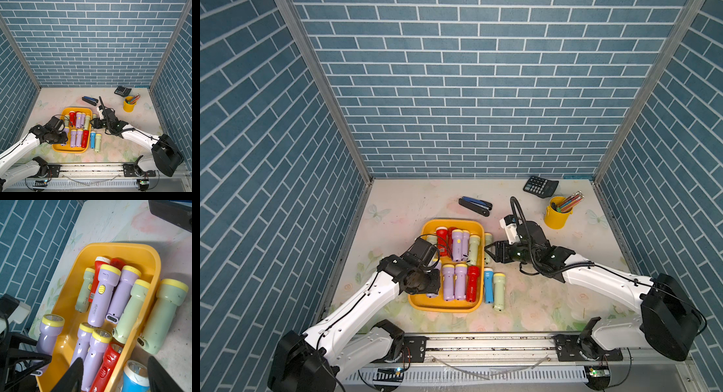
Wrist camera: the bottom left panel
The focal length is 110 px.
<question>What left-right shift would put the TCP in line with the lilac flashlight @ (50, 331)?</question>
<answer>From here, 13.5 centimeters to the left.</answer>
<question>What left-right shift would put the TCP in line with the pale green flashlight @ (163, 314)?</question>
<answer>From here, 8.3 centimeters to the right.</answer>
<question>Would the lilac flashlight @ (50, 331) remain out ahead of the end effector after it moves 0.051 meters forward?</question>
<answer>Yes.</answer>
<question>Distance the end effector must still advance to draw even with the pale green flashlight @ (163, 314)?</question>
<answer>Approx. 8.7 centimeters.</answer>
